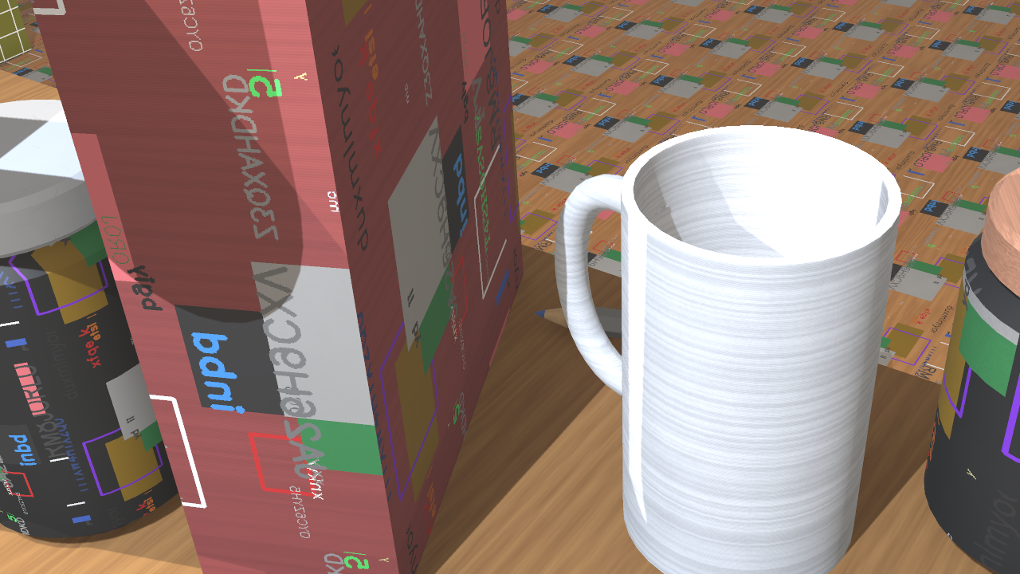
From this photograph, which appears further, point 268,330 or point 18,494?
point 18,494

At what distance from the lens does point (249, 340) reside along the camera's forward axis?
0.28 meters

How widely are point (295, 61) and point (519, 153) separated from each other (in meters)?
1.64

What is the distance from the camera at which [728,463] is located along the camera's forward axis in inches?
11.76

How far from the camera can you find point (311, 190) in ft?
0.84

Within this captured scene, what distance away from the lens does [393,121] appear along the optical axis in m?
0.29

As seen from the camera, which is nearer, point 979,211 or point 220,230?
point 220,230

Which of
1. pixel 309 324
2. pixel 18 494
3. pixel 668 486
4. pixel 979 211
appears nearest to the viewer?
pixel 309 324

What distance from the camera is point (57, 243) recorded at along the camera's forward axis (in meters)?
0.31

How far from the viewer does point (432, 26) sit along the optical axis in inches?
12.40

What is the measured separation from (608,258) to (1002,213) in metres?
1.32

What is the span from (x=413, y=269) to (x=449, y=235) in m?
0.04

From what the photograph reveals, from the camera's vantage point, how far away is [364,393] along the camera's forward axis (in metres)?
0.29

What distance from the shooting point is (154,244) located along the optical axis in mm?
273

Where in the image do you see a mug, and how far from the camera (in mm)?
(739,340), 276 mm

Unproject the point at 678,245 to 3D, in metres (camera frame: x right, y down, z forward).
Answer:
(0.038, -0.010, 0.272)

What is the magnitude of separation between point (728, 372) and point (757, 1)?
2.16 meters

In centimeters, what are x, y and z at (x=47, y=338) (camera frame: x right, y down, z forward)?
(-12.1, 1.3, 31.3)
